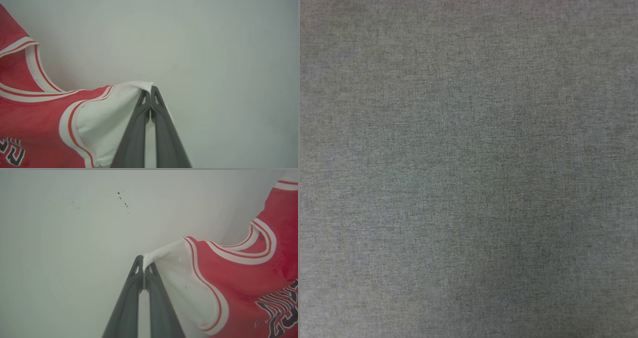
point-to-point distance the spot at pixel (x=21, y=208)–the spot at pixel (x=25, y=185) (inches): 1.6
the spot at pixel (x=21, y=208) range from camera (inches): 7.3
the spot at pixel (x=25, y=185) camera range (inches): 7.1
